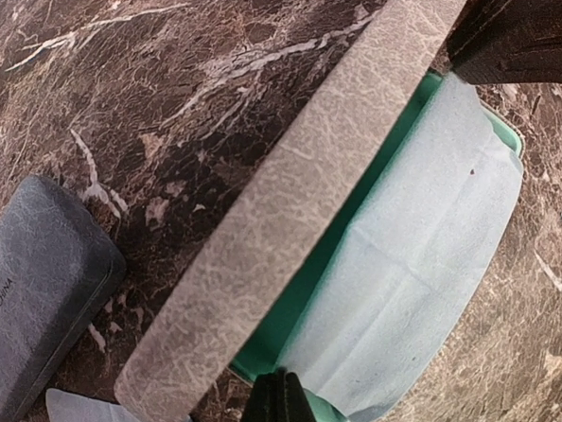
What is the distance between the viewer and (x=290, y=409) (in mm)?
70

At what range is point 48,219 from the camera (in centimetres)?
11.8

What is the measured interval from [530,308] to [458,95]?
110 mm

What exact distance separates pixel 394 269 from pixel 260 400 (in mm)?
70

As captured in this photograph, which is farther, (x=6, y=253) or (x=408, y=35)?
(x=6, y=253)

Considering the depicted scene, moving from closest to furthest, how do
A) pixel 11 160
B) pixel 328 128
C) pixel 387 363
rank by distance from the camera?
pixel 328 128 < pixel 387 363 < pixel 11 160

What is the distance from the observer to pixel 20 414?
126 mm

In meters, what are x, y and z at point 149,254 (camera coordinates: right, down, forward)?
(-0.063, 0.021, 0.147)

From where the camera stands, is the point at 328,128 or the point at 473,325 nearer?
the point at 328,128

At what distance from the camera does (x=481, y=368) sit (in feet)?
0.404

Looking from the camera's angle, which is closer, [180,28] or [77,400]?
[77,400]

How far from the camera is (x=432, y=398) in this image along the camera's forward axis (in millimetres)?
124

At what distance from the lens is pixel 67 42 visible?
0.585ft

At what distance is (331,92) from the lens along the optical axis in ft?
0.202

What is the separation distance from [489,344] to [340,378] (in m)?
0.081

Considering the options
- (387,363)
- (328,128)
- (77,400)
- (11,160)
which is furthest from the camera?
(11,160)

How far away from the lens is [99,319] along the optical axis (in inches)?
5.66

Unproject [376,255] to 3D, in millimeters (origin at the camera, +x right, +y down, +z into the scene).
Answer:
(35, 16, 115)

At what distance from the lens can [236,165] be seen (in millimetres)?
150

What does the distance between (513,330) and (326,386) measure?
0.100 meters

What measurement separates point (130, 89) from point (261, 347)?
0.154m

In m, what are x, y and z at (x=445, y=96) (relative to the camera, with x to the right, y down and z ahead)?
(0.071, -0.049, 0.122)

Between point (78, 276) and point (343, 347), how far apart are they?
0.108 m
